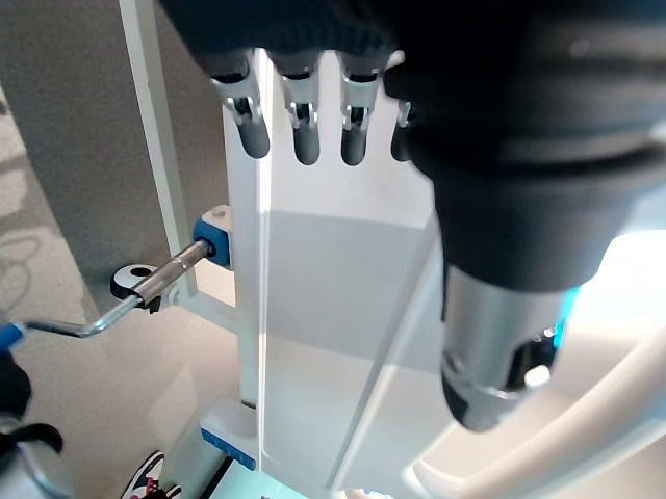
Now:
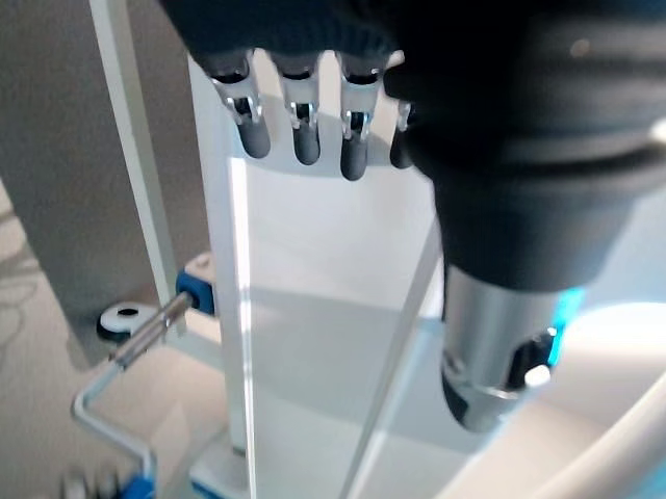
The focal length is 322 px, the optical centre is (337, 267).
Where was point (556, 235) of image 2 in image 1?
on the gripper
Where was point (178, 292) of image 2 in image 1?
[194, 241]
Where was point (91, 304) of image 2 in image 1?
[104, 263]
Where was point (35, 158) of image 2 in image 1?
[51, 112]
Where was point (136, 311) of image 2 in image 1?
[149, 271]
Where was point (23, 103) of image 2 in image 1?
[39, 55]
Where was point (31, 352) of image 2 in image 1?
[48, 306]
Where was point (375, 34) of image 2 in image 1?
on the gripper
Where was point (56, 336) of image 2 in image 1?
[72, 292]
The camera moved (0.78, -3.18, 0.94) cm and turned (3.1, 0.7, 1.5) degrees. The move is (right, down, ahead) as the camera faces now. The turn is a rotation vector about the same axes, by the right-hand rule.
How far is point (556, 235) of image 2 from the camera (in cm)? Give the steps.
Match in image 1: it moves with the camera, so can't triangulate
Depth by eye ≈ 5.3 cm
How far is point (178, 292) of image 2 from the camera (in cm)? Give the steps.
Match in image 1: (194, 241)
Lens distortion: small
Corrected for the turn = (194, 241) rotated by (-3.1, -0.7, -1.5) degrees = (189, 262)
Shift in y = 262 - 292 = -30 px
Pixels from centre = 262 - 267 = -5 px
Depth = (focal length × move down - pixels from centre × move ahead) / shift = (322 × (-3.18) - (-5) × 0.94) / (-30) = (-1023.96 - (-4.7)) / (-30) = -1019.26 / (-30) = 34.0 cm
